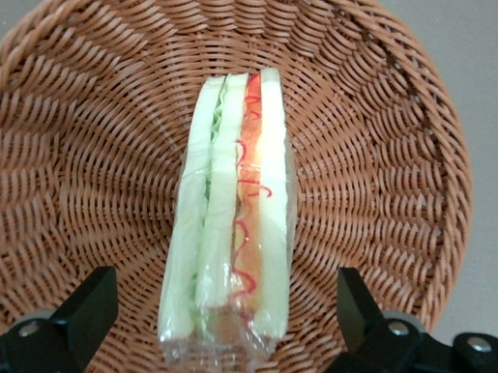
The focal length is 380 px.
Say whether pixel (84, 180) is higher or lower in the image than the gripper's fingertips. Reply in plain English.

In the image, pixel (84, 180) appears higher than the gripper's fingertips.

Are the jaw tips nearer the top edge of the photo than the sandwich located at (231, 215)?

No.

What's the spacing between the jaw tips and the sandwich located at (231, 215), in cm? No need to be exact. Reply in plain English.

Straight-line range from the fingertips to the sandwich located at (231, 215): 3 centimetres.

